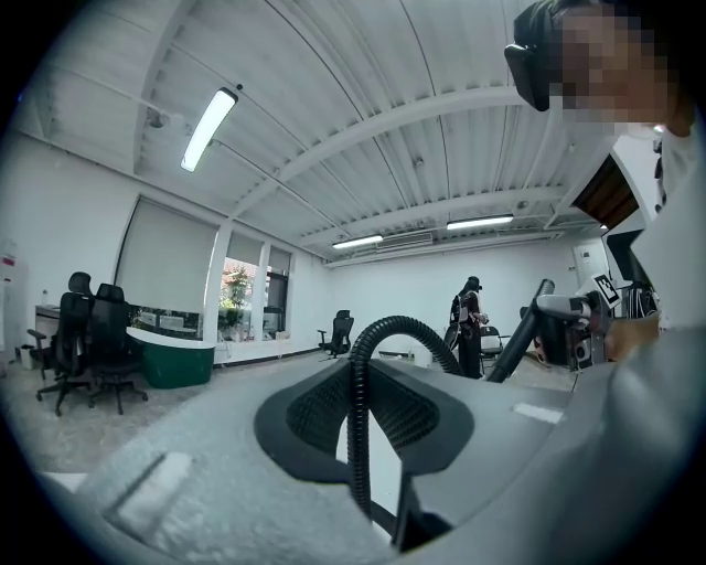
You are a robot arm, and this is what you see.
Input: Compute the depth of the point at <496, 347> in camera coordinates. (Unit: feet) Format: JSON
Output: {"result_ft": 7.5}
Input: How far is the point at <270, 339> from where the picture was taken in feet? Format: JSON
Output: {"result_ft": 10.9}
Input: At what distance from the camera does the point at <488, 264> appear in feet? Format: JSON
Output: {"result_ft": 10.2}
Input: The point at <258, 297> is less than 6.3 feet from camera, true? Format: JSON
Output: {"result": false}
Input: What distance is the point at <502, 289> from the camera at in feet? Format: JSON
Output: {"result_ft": 9.5}
